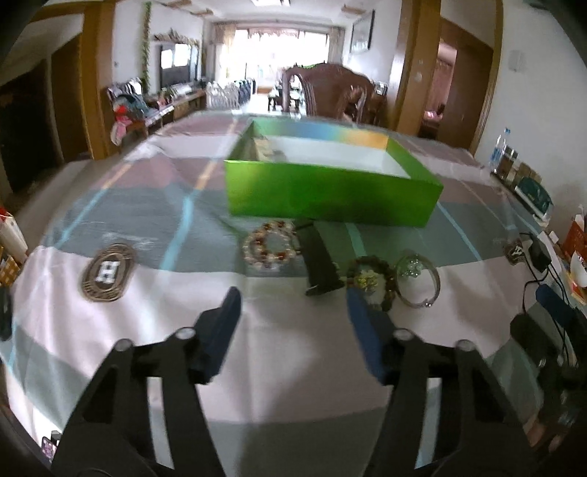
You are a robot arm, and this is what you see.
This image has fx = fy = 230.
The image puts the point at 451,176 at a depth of 19.6 inches.
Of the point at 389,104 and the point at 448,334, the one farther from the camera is the point at 389,104.
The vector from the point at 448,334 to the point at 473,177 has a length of 24.4 inches.
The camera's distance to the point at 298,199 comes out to 10.1 inches.
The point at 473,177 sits 21.1 inches from the camera.
